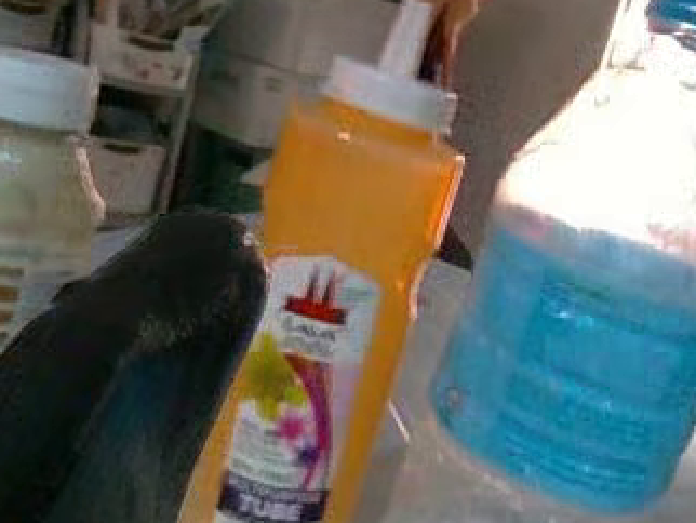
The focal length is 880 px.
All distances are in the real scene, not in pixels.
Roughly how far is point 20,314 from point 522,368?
157mm

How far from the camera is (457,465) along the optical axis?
8.26 inches

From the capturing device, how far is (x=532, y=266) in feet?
0.623

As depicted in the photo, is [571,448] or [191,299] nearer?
[191,299]

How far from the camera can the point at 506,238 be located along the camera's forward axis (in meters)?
0.198

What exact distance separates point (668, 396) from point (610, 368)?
1.4 centimetres

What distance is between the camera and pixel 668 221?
0.174 metres

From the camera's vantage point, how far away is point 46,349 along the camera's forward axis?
7.0cm

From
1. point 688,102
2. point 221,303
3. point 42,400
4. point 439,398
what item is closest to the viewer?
point 42,400

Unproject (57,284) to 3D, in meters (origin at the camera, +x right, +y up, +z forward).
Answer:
(-0.087, -0.007, 0.274)

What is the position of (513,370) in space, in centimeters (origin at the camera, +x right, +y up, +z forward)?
(3.7, -2.4, 19.4)

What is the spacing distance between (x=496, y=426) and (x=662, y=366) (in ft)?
0.136

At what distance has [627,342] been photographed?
0.582 feet

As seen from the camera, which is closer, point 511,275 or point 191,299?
point 191,299

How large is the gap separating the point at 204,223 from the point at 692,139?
11.8 cm

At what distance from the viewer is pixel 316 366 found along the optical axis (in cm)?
23.8

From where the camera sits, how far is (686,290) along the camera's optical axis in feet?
0.565

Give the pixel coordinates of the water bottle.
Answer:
[578, 400]
